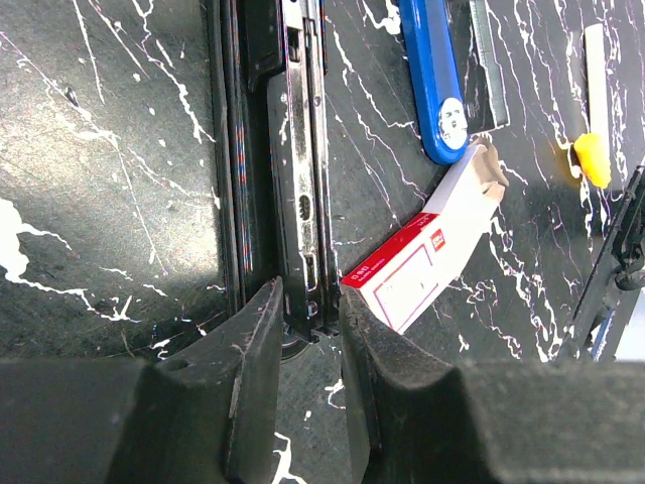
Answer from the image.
The straight-line distance between the gripper tips and the red-and-white box @ 404,276 is 0.061 m.
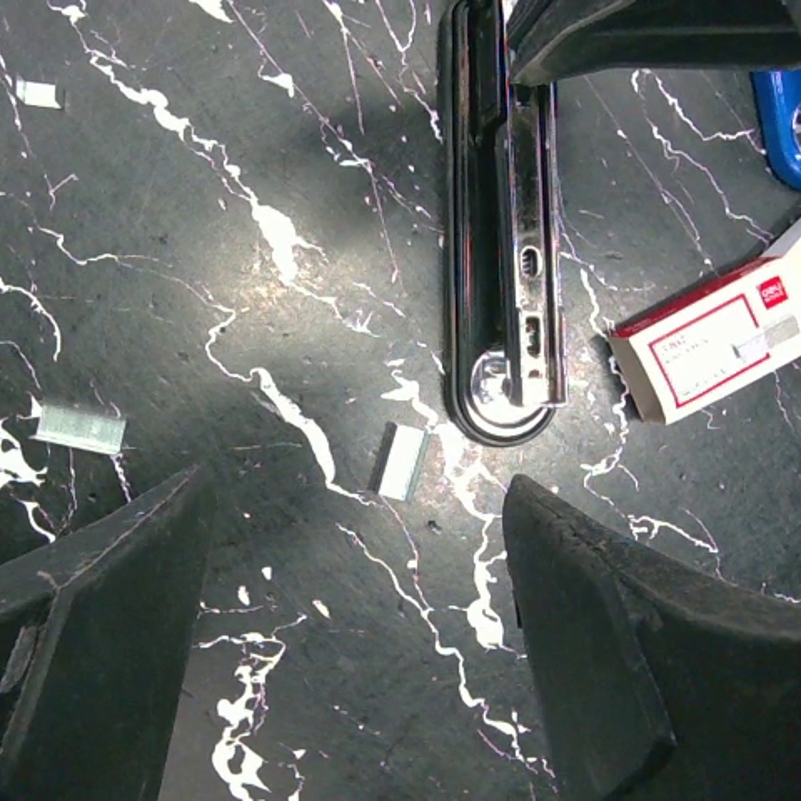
The straight-line distance between the gripper tips and the red-and-white box @ 785,307 is 0.190 m.
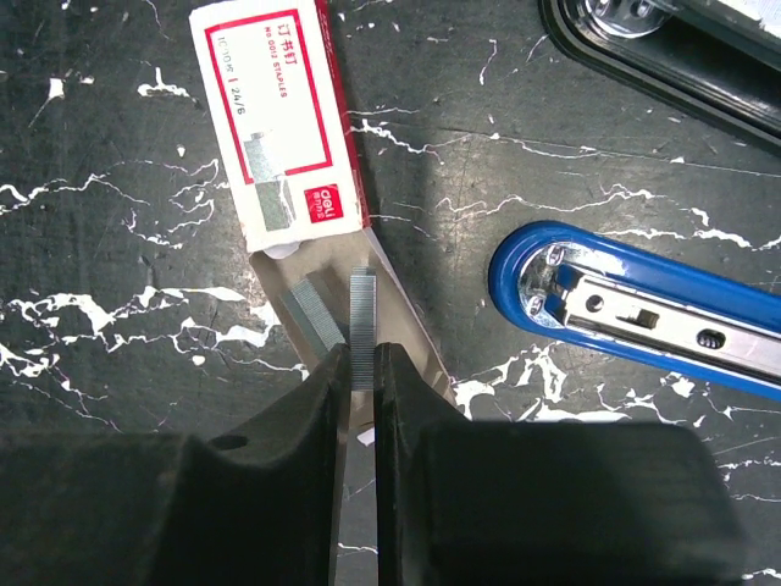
The straight-line distance between the gripper tips and the box @ 266,57 is 0.089 m.
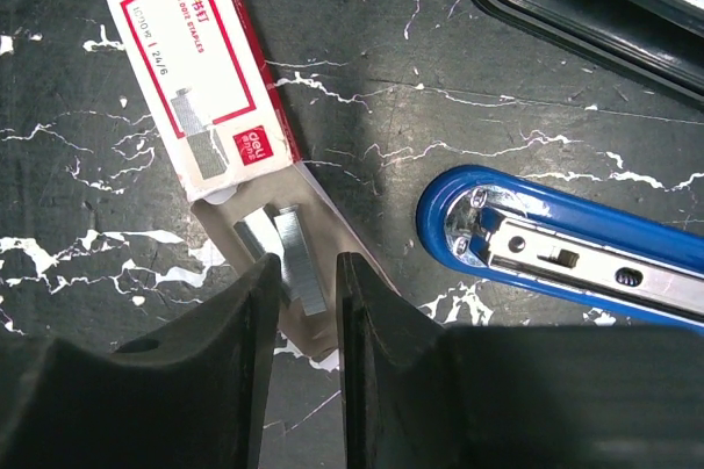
The straight-line distance between the gripper tips and the box @ 181,19 is 0.083 m.
